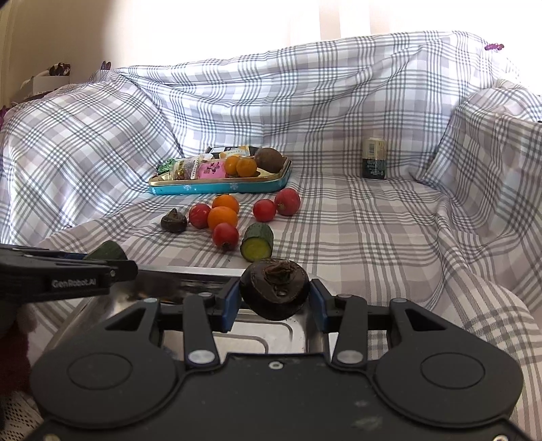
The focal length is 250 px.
How much distance separates the camera from the point at (403,78), in inches? Roughly is fine. Answer in JSON.

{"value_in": 17}

How far into the scene is the dark brown round fruit at (274,288), counting from the camera, in inches? Roughly is fine. Answer in JSON.

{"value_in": 5}

The point at (420,217) — depth, in inches? Roughly is fine. Answer in JSON.

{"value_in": 14}

What depth would a depth sensor at the camera report for the point at (400,276), in inches? Roughly is fine. Answer in JSON.

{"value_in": 9}

Report the point-to-point distance between the point at (284,181) and the dark brown round fruit at (274,288). I need it in inches. Roughly is fine. Answer in JSON.

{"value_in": 14}

depth of the point at (130,44)
I need it in inches. Roughly is fine. Answer in JSON.

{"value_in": 22}

The point at (437,199) vs the point at (125,145): is the first one farther from the camera? Answer in JSON.

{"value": false}

Can you measure the point at (400,276) to the point at (403,78), in inches? Roughly is fine. Answer in JSON.

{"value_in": 18}

